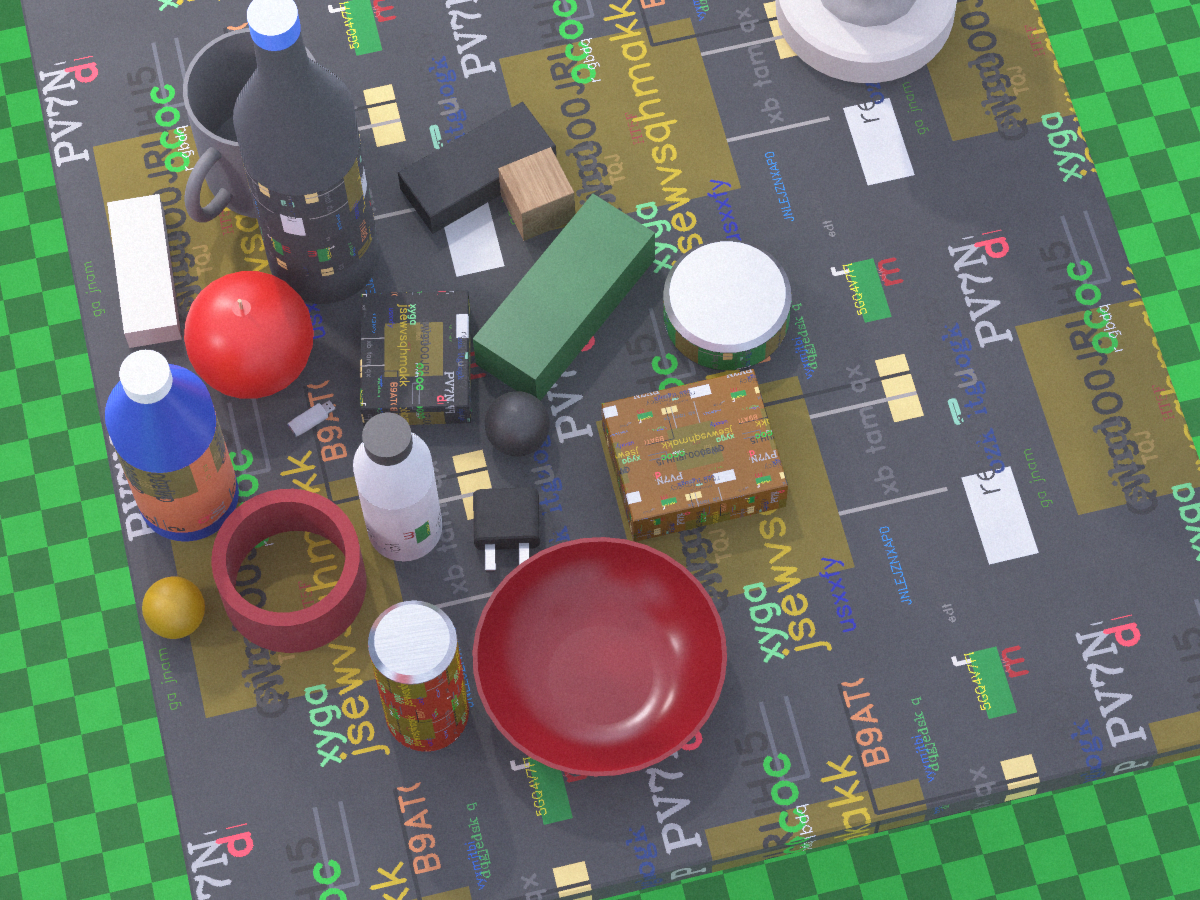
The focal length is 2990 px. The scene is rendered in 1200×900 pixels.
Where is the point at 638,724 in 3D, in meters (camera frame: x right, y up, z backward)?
(0.024, -0.174, -1.893)

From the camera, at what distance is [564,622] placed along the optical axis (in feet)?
6.305

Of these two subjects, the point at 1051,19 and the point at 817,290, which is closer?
the point at 817,290

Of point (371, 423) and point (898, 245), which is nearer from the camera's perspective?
point (371, 423)

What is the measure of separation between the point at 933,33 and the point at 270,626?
2.032 feet

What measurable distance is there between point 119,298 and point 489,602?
0.353 metres

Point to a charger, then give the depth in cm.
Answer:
(506,521), 193.5 cm

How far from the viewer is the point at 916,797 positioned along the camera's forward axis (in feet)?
6.149

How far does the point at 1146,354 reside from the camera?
6.556 ft

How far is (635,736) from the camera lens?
6.188ft

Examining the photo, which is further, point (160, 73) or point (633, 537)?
point (160, 73)

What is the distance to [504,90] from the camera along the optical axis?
2.091 metres

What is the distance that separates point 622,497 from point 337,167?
0.935 ft

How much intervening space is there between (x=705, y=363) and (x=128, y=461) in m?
0.392

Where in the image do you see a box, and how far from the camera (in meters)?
(416,356), 1.977 meters

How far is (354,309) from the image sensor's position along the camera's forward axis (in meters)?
2.023

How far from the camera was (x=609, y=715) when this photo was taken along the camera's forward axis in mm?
1896

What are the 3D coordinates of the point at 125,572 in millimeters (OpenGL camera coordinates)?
(-414, -107, -2613)

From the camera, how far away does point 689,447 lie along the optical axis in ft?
6.353
